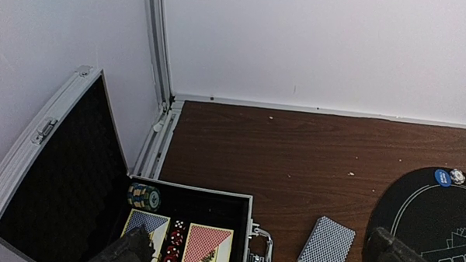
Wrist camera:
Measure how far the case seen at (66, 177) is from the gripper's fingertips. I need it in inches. 9.8 inches
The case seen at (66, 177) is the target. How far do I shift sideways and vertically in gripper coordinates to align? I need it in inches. left by 8.2 inches and down by 2.9 inches
